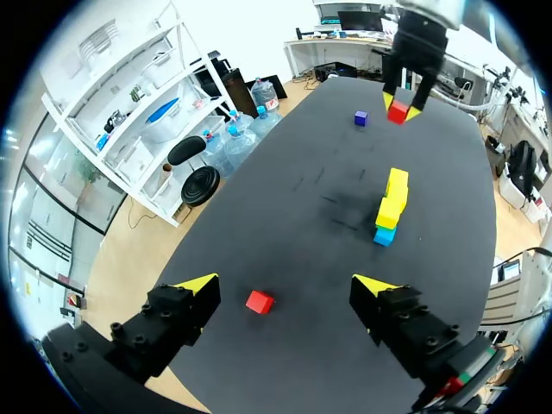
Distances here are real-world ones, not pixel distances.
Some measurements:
Between the spot at column 323, row 360 and the spot at column 180, row 218, the distance is sixty-four inches.
Relative to the camera, the spot at column 239, row 125 sits at a depth of forty-eight inches.
Looking through the camera, the spot at column 329, row 176 is about fifteen inches away.
The spot at column 180, row 218 and the spot at column 323, row 360 differ in depth, and the closer of them is the spot at column 323, row 360.
A straight line from the spot at column 423, row 148 to the spot at column 315, row 157 would be twelve inches long.
From the lens, the spot at column 315, row 157 is about sixteen inches away.
The camera is separated from the spot at column 289, row 240 by thirteen inches.
